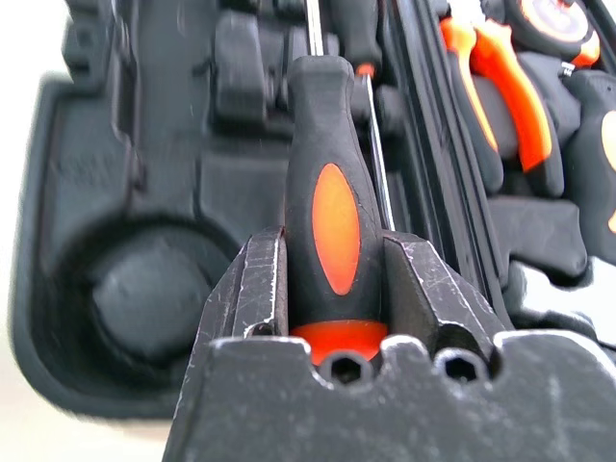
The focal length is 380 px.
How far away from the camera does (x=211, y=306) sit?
0.066 m

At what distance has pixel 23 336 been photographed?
0.093 metres

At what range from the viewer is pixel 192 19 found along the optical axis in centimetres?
17.5

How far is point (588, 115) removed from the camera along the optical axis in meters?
0.191

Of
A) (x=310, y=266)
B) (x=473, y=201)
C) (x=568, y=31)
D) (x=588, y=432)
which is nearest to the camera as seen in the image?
(x=588, y=432)

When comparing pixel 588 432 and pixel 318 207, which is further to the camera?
pixel 318 207

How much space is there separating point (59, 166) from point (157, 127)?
1.64 inches

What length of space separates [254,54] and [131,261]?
94 mm

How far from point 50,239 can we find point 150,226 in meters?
0.027

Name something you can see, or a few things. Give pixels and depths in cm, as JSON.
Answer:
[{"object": "black-and-orange moulded handle", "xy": [325, 217], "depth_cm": 8.6}]

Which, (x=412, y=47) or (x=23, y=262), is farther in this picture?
(x=412, y=47)

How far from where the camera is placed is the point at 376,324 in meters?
0.080

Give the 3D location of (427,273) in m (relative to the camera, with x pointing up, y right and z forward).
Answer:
(-0.008, 0.023, 0.071)

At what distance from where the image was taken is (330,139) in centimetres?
9.6

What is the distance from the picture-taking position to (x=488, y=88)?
191 millimetres

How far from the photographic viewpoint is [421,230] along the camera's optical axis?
14.7 centimetres

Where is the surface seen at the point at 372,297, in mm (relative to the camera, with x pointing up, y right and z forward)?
(-15, 14, 82)

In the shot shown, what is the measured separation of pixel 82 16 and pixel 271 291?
13.0 centimetres
